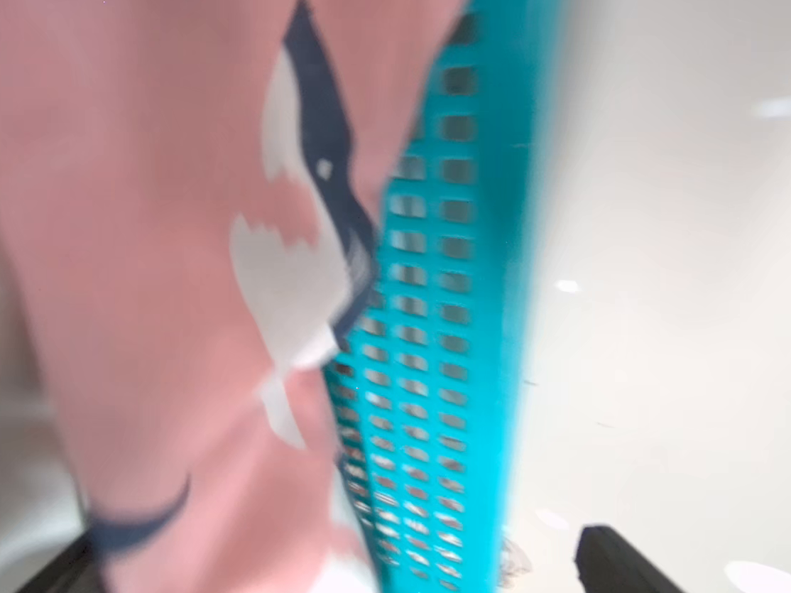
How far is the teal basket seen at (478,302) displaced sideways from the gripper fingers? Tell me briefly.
About 34 mm to the right.
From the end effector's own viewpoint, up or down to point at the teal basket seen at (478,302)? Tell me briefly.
Up, in the camera frame.
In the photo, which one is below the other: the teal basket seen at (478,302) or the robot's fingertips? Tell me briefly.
In the photo, the robot's fingertips are below the teal basket seen at (478,302).
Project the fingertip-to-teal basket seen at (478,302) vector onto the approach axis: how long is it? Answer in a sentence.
That'd be 57 mm.
